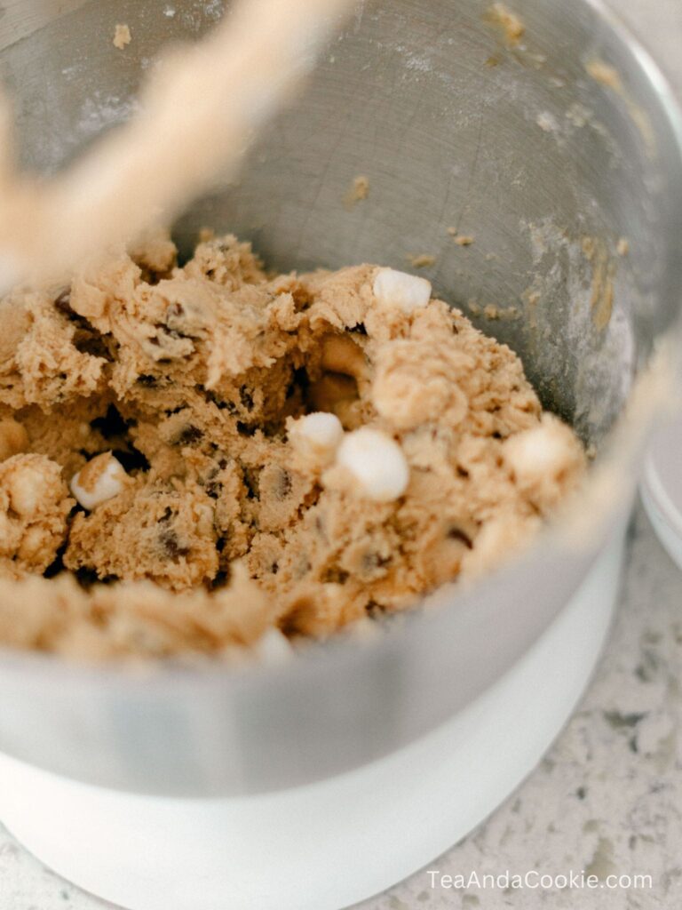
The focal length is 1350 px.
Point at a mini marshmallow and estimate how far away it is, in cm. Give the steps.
Pixel: (375, 464)
Endpoints: (348, 433), (401, 495)
Span in pixels = sqrt((401 - 348)^2 + (495 - 433)^2) = 82 px
Actual span: about 1.5 cm
Distance from the camera = focal length * actual span / span in pixels = 1350 * 1.5 / 82 = 24.7 cm
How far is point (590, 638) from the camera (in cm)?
27.5
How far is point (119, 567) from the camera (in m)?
0.27
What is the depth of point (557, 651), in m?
0.27
